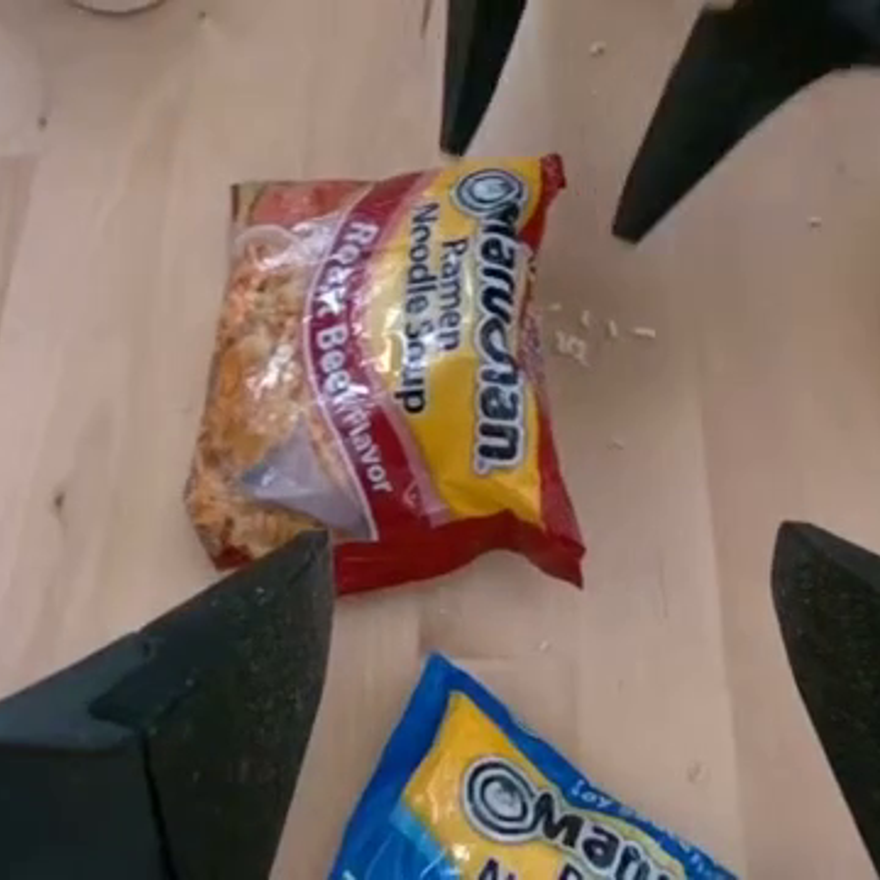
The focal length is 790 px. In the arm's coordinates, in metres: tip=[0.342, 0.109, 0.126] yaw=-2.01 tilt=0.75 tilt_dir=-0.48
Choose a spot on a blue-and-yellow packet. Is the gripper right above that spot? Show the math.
Blue-and-yellow packet: at (517, 795)
Spot straight below the gripper: (489, 679)
Error right in the image ≈ 0.005 m
Error up in the image ≈ -0.031 m
Image right, in the arm's axes = (cos(yaw), sin(yaw)) = (cos(-2.01), sin(-2.01)) = (-0.425, -0.905)
Image up, in the arm's axes = (-sin(yaw), cos(yaw)) = (0.905, -0.425)
Move = error right * image right + error up * image up = 0.005 * (-0.425, -0.905) + (-0.031) * (0.905, -0.425) = (-0.030, 0.009) m
New position = tip + move = (0.342, 0.109) + (-0.030, 0.009) = (0.312, 0.118) m
Distance to move = sqrt((-0.030)^2 + 0.009^2) = 0.031 m
Lined up (within 0.02 m)? 0.031 >= 0.02, so no
